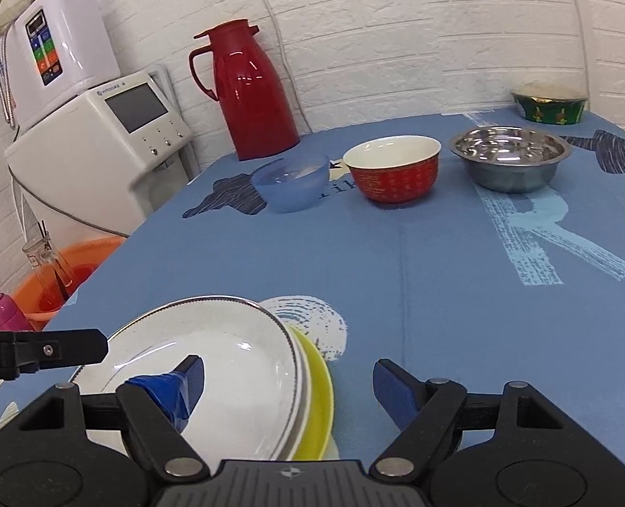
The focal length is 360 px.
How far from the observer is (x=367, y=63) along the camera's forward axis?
67.2cm

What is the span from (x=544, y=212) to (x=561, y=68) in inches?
21.47

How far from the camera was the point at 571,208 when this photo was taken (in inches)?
11.50

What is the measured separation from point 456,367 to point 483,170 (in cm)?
22.5

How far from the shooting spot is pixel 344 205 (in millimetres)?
410

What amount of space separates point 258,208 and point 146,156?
0.347 m

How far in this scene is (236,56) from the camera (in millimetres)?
620

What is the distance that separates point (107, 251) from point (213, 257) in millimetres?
527

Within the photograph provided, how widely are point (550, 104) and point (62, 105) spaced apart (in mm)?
964

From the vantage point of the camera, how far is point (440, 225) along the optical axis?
324mm

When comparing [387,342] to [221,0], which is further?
[221,0]

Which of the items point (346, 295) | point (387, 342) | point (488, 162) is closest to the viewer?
point (387, 342)

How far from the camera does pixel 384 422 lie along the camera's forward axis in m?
0.175

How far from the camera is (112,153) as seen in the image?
2.050ft

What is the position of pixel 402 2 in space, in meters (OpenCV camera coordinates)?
(0.187, -0.507, 0.580)

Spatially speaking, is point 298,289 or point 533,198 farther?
point 533,198

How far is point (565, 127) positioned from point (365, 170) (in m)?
0.442

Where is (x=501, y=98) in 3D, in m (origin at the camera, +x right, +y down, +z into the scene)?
(0.404, -0.334, 0.642)

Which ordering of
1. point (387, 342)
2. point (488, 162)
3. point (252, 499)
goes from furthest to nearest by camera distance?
point (488, 162) > point (387, 342) > point (252, 499)

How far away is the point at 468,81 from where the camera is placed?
2.104 feet

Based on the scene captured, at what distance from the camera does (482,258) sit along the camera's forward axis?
269 millimetres

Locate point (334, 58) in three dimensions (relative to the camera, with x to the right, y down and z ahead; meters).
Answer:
(0.050, -0.411, 0.678)

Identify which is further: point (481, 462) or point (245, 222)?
point (245, 222)
